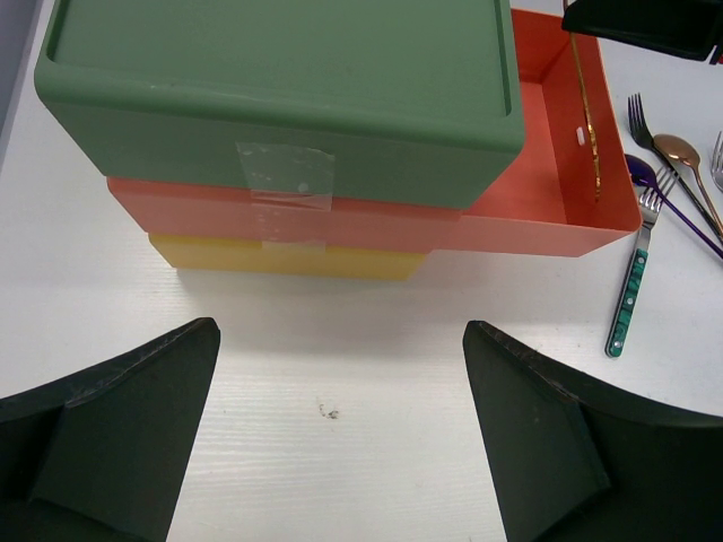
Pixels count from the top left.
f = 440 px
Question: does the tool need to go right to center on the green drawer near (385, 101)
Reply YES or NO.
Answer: YES

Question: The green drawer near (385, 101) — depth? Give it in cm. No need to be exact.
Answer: 18 centimetres

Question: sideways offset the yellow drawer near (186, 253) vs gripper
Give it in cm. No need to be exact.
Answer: left by 12 centimetres

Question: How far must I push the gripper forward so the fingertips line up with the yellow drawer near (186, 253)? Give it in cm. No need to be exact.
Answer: 13 centimetres

